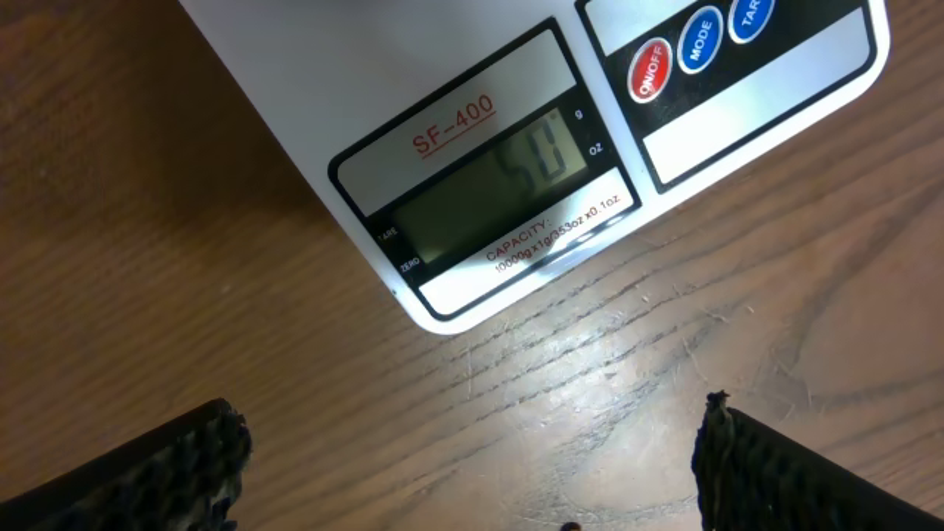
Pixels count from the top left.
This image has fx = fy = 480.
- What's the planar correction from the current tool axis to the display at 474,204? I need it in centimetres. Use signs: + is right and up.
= 0.1, 3.0
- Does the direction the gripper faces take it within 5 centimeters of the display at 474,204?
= Yes
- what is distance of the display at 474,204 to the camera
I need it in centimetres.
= 13.1
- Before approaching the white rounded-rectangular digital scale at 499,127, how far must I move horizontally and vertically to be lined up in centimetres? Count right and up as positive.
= 0.7, 5.0
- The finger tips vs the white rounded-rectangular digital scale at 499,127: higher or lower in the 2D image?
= Lower
